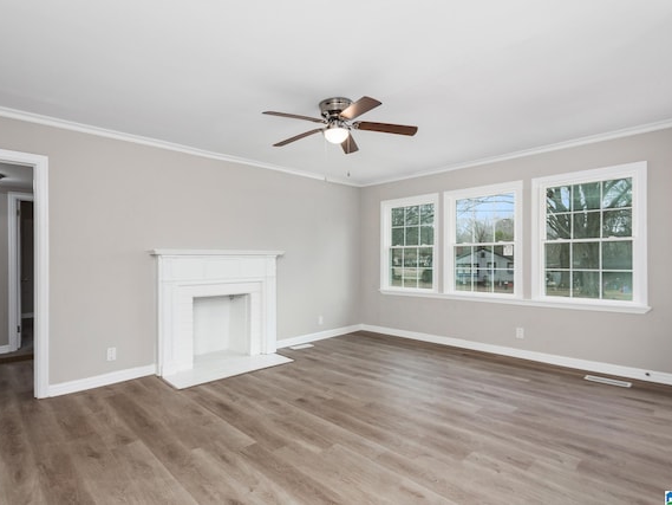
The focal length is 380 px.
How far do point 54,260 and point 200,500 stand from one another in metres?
2.81

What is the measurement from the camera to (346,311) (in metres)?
6.67

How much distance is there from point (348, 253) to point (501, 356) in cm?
288

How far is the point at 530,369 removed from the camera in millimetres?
4547

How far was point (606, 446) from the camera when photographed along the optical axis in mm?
2760

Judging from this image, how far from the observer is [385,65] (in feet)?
8.85

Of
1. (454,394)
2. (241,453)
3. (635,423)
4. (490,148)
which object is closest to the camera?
(241,453)

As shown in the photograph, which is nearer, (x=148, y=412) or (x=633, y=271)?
(x=148, y=412)

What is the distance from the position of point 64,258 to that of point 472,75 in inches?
158

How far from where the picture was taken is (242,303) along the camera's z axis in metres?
5.23

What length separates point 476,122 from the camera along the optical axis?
383cm

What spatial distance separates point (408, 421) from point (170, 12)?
129 inches

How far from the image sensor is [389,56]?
2.58 metres

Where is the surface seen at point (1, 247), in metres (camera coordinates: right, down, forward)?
(-4.79, -0.07, 5.33)

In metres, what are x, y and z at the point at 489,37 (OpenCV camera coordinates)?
(0.94, -1.31, 2.37)

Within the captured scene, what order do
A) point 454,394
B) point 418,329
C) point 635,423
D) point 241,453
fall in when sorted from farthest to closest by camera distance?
point 418,329 > point 454,394 > point 635,423 > point 241,453

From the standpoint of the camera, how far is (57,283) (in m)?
3.64

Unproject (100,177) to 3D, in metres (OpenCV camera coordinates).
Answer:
(-2.47, -0.78, 3.94)

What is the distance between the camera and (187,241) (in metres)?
4.62

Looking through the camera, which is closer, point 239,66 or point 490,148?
point 239,66

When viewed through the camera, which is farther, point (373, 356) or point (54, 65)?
point (373, 356)

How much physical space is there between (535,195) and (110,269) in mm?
5057

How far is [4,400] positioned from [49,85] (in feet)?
9.47
